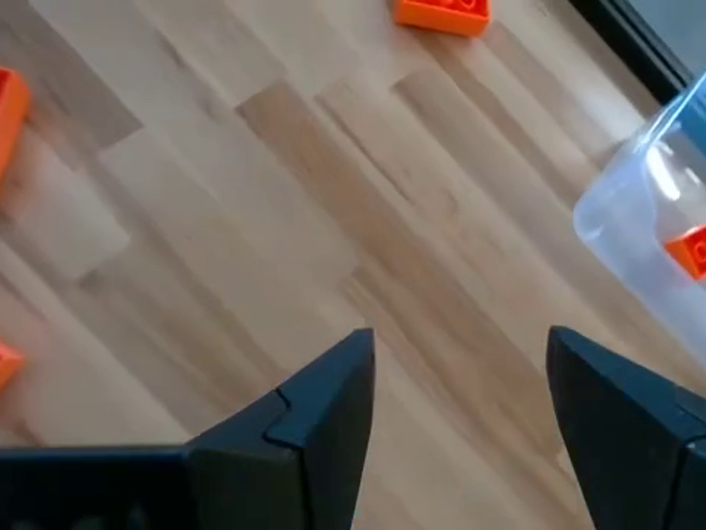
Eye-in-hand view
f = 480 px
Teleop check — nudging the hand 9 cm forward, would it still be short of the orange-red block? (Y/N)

Y.

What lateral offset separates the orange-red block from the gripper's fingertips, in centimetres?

Right by 19 cm.

